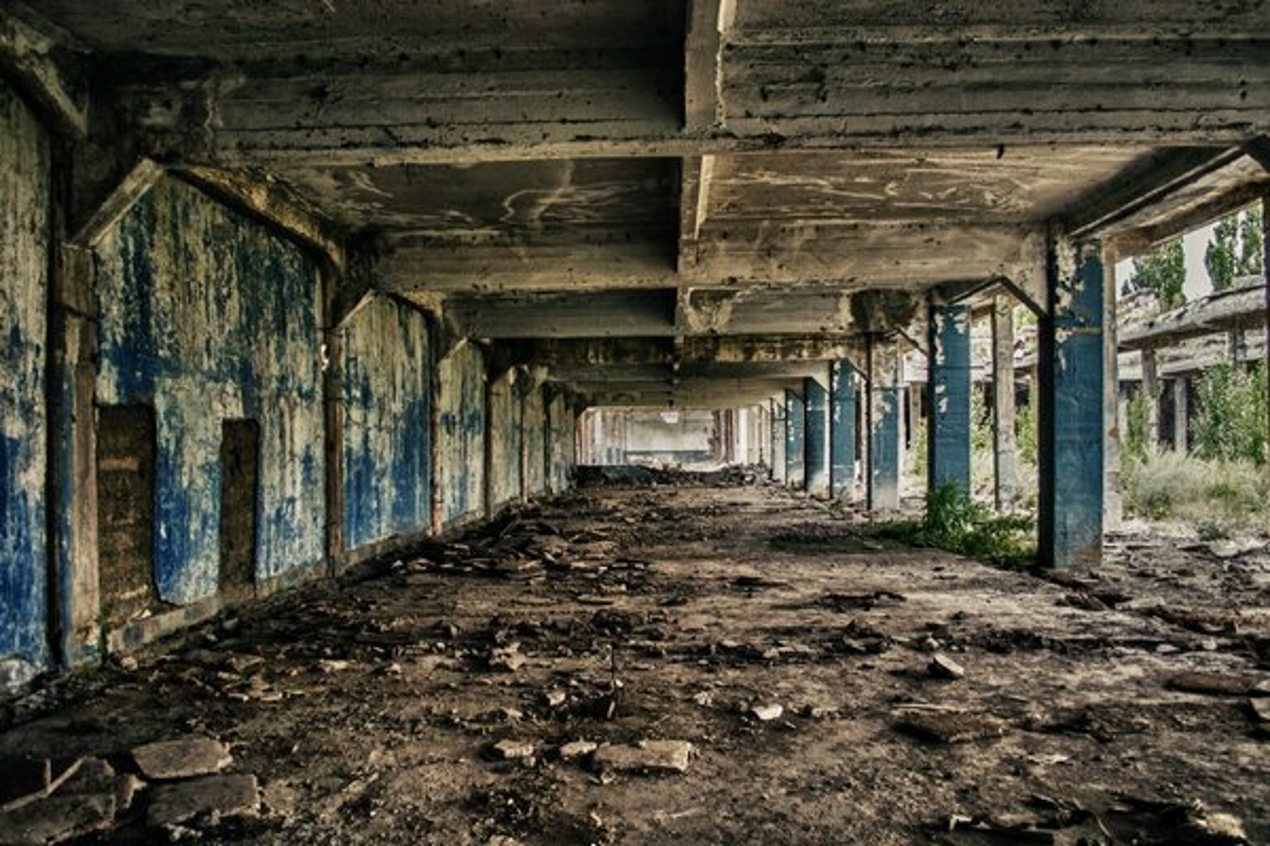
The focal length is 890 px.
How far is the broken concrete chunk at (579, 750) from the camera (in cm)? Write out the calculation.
Edge pixels: (559, 754), (599, 745)
Physical size ≈ 17.9 cm
Size in the image = √((599 − 559)² + (754 − 745)²) = 41 px
Distance = focal length × physical size ÷ size in the image = 890 × 17.9 ÷ 41 = 388.6 cm
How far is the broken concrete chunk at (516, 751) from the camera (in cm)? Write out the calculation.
Edge pixels: (491, 748), (535, 753)
Physical size ≈ 19.3 cm
Size in the image = √((535 − 491)² + (753 − 748)²) = 44 px
Distance = focal length × physical size ÷ size in the image = 890 × 19.3 ÷ 44 = 390.4 cm
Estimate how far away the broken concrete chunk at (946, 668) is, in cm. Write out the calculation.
Edge pixels: (929, 659), (963, 677)
Physical size ≈ 22.7 cm
Size in the image = √((963 − 929)² + (677 − 659)²) = 38 px
Distance = focal length × physical size ÷ size in the image = 890 × 22.7 ÷ 38 = 531.7 cm
